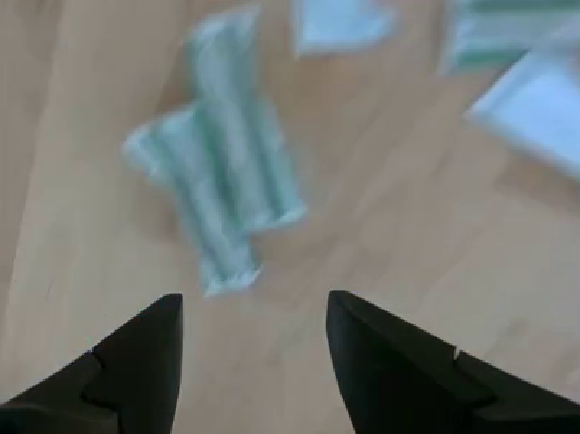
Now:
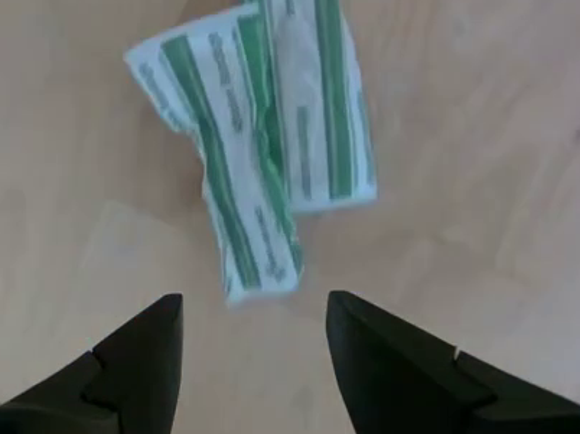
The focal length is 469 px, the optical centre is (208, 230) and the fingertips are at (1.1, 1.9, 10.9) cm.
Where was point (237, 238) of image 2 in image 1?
[209, 251]
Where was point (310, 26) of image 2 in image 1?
[239, 110]
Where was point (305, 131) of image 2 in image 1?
[245, 179]
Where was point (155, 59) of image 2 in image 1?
[142, 143]
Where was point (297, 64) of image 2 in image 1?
[235, 135]
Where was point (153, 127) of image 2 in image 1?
[145, 184]
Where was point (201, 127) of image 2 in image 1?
[175, 182]
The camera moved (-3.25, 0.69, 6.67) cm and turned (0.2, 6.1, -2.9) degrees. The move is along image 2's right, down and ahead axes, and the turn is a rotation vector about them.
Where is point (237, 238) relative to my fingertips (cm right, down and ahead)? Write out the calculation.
Same point in image 1: (209, 251)
Lens distortion: small
Corrected for the turn = (209, 251) rotated by (-0.2, -6.1, 2.9) degrees = (158, 252)
Disparity in x = 158 - 237 = -79 px
Pixels from centre = 158 - 208 = -50 px
Depth = (focal length * move right - pixels from centre * move ahead) / disparity = (469 * (-3.25) - (-50) * 6.67) / (-79) = (-1524.25 - (-333.5)) / (-79) = -1190.75 / (-79) = 15.1 cm
Right of the camera = (x - centre x) * depth / focal length = (237 - 208) * 15.1 / 469 = 0.9 cm
Down from the camera = (y - centre y) * depth / focal length = (238 - 230) * 15.1 / 469 = 0.3 cm
Offset = (right, down, depth) - fingertips = (0.9, 0.3, 15.1) - (1.1, 1.9, 10.9) = (-0.2, -1.6, 4.2) cm
Is that point where the fingertips would close? no
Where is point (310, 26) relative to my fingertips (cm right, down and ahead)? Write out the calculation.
Same point in image 1: (239, 110)
Lens distortion: small
Corrected for the turn = (239, 110) rotated by (-0.2, -6.1, 2.9) degrees = (195, 112)
Disparity in x = 195 - 310 = -115 px
Pixels from centre = 195 - 208 = -13 px
Depth = (focal length * move right - pixels from centre * move ahead) / disparity = (469 * (-3.25) - (-13) * 6.67) / (-115) = (-1524.25 - (-86.71)) / (-115) = -1437.54 / (-115) = 12.5 cm
Right of the camera = (x - centre x) * depth / focal length = (310 - 208) * 12.5 / 469 = 2.7 cm
Down from the camera = (y - centre y) * depth / focal length = (26 - 230) * 12.5 / 469 = -5.4 cm
Offset = (right, down, depth) - fingertips = (2.7, -5.4, 12.5) - (1.1, 1.9, 10.9) = (1.6, -7.3, 1.6) cm
Is that point where the fingertips would close? no
